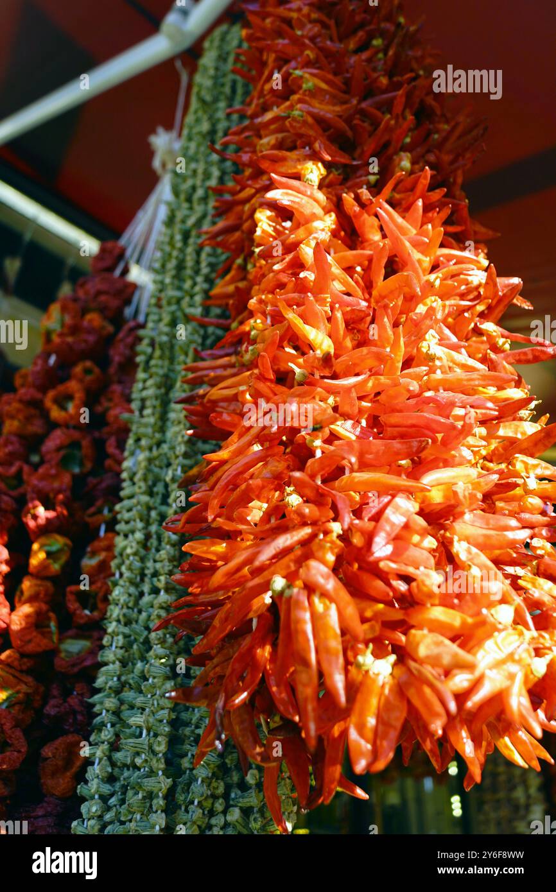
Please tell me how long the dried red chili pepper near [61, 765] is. 2.2 inches.
